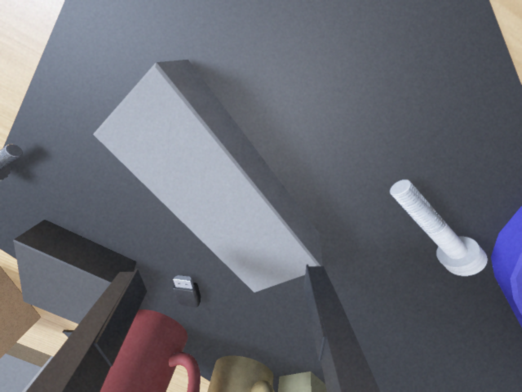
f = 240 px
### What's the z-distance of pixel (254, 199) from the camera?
It's roughly 10.5 cm from the lens.

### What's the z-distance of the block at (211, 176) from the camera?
It's roughly 10.3 cm from the lens.

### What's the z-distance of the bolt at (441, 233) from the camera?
It's roughly 11.6 cm from the lens.

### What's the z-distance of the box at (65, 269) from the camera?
It's roughly 16.9 cm from the lens.

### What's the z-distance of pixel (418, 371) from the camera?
It's roughly 20.6 cm from the lens.

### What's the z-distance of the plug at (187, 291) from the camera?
It's roughly 18.6 cm from the lens.

